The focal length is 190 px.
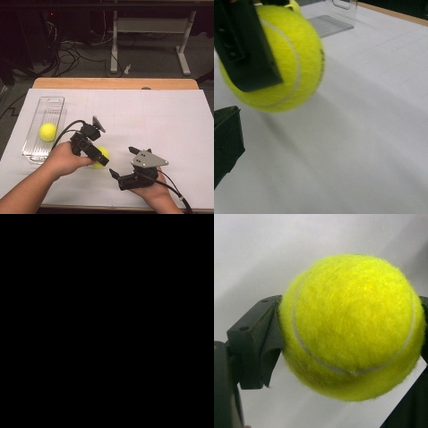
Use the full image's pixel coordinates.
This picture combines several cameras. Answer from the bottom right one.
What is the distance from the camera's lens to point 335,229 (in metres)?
0.165

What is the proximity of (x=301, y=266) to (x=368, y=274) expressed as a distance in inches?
4.12

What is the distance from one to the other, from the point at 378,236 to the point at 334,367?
153 millimetres

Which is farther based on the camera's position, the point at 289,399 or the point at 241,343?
the point at 289,399

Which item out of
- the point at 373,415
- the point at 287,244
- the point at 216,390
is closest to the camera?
the point at 216,390

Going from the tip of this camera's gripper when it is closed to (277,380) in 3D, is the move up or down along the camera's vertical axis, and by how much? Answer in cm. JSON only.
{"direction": "down", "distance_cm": 5.4}

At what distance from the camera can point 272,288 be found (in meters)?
0.157

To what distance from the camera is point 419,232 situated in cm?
18.4

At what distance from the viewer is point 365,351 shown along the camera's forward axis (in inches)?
2.40

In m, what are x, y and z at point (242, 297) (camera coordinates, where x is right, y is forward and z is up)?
(-0.059, 0.153, 0.018)

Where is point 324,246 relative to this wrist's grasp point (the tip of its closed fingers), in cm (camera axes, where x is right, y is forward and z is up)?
(-1.2, 5.7, 5.8)

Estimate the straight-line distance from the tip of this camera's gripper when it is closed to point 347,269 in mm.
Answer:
42

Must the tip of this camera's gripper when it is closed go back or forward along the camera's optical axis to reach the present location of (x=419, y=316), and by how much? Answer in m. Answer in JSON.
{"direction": "back", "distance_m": 0.037}

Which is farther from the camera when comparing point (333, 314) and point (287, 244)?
point (287, 244)

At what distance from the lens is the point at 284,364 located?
16.5 centimetres

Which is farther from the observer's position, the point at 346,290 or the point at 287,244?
the point at 287,244

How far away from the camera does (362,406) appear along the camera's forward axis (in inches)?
7.33

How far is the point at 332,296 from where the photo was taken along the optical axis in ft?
0.207

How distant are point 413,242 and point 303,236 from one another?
4.28 inches

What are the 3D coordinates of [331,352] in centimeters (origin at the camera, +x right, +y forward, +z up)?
(0.3, 6.3, -1.0)

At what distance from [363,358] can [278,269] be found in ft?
0.390

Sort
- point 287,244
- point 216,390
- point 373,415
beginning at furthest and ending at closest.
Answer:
point 373,415 → point 287,244 → point 216,390

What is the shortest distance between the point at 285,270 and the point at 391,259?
10.0 cm

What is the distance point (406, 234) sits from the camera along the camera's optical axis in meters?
0.181

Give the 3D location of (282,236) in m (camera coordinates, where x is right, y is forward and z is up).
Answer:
(-0.030, 0.155, 0.066)

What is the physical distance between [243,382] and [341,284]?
0.167 ft

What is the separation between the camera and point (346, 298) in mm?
62
